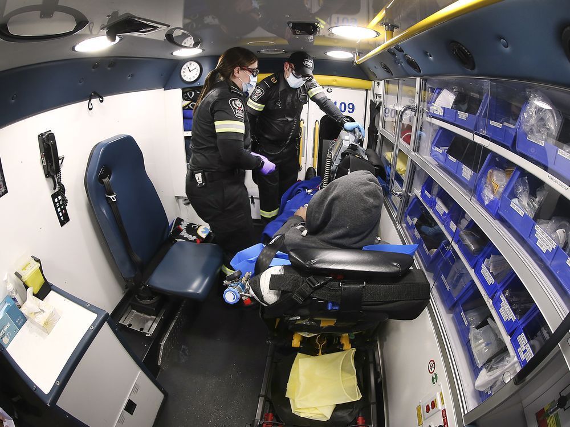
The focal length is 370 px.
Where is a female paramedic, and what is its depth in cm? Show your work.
Location: (225, 153)
Endpoints: (223, 271), (228, 49)
Size in the image = sqrt((228 - 223)^2 + (271 - 49)^2) = 222 px
Actual size: about 138.8 cm
Depth = focal length * actual size / size in the image = 370 * 138.8 / 222 = 231.3 cm
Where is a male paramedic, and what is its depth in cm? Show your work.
Location: (285, 125)
Endpoints: (263, 219), (302, 52)
Size in the image = sqrt((302 - 263)^2 + (219 - 52)^2) = 171 px
Actual size: about 135.2 cm
Depth = focal length * actual size / size in the image = 370 * 135.2 / 171 = 292.5 cm
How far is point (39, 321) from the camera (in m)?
1.534
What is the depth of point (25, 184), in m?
1.732
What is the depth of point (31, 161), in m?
1.767
